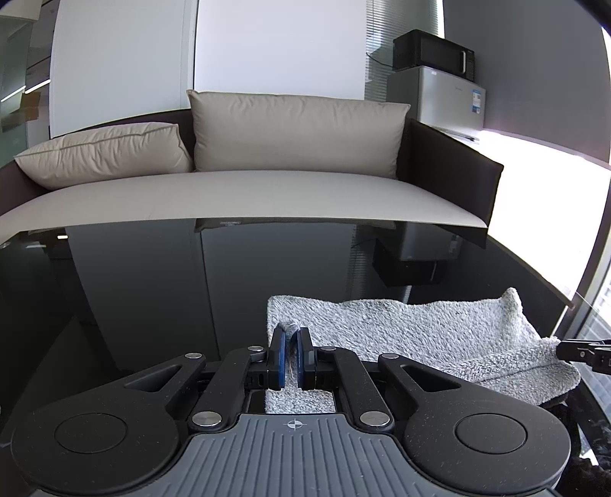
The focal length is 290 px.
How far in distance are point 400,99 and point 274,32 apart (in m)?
0.831

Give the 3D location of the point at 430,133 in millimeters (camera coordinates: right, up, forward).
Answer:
(584, 582, 1027)

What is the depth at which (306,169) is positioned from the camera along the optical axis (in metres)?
1.165

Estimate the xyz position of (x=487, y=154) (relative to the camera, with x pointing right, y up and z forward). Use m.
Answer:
(1.146, 0.681, 1.307)

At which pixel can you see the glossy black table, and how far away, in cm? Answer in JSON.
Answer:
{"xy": [153, 287], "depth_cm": 32.4}

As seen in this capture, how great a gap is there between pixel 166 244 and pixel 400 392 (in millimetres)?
434

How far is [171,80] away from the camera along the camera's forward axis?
1192mm

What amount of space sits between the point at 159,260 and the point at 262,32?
1.482 meters

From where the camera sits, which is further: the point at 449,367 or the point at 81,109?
the point at 81,109

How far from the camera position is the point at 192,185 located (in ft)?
2.905

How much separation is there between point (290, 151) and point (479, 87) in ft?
4.054

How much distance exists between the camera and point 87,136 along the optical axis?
94.4 cm

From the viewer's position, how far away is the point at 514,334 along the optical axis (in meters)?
0.224

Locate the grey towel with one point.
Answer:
[401,333]

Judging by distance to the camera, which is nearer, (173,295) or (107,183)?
(173,295)

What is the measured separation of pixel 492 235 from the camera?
1.707ft

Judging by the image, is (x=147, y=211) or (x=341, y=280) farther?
(x=147, y=211)

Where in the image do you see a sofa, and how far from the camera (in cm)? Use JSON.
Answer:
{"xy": [237, 195], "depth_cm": 77.4}

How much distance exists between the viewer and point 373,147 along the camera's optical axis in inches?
44.98

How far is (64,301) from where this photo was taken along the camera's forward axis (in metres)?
0.282
